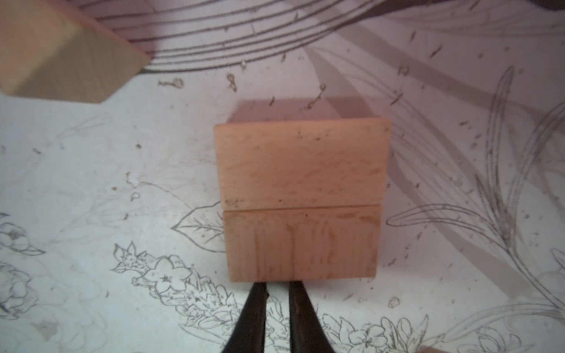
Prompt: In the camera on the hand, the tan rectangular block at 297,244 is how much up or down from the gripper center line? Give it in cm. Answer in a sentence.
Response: It's 3.1cm up.

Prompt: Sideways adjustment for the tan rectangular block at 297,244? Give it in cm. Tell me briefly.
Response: Roughly 0.7cm right.

